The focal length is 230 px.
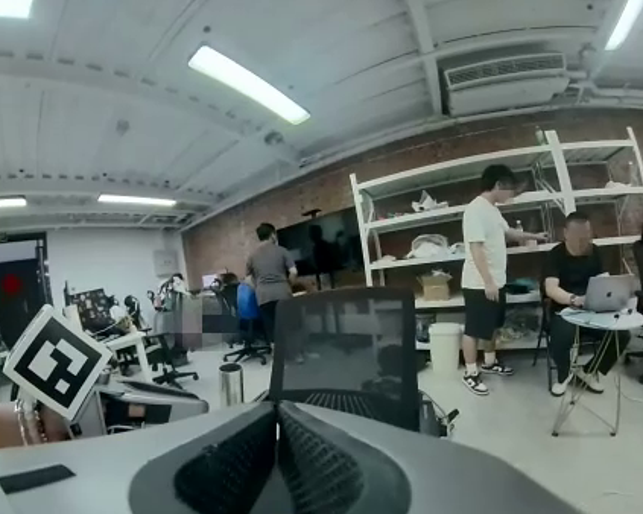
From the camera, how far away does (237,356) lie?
2651 millimetres

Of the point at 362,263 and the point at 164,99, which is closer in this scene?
the point at 164,99

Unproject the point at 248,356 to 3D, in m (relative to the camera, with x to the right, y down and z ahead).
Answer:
(-0.990, 1.380, 2.882)

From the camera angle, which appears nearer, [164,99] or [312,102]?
[164,99]

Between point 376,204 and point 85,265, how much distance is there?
5555mm

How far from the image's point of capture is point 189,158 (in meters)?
2.960

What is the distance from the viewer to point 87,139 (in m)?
1.700

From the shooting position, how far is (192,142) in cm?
261.2

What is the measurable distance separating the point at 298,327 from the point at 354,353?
0.720ft

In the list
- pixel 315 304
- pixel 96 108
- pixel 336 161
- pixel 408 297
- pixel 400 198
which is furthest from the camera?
pixel 336 161

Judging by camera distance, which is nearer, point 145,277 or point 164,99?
point 164,99

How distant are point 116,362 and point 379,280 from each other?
341.5 cm

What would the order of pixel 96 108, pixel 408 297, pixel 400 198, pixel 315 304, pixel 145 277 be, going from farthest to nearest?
pixel 145 277 > pixel 400 198 > pixel 96 108 > pixel 315 304 > pixel 408 297

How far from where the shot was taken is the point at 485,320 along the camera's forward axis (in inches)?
62.00

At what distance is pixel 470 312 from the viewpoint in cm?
165.7

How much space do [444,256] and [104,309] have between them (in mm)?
2989

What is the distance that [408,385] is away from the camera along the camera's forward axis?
584 millimetres

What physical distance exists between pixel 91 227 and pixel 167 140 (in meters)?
3.213

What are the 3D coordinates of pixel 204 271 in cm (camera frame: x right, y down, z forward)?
(-261.8, 28.1, 474.2)

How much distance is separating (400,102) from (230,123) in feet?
6.781

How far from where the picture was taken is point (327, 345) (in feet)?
2.415

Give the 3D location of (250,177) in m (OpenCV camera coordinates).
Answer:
(-1.263, -1.495, 4.041)

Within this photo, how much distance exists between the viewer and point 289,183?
3736 millimetres
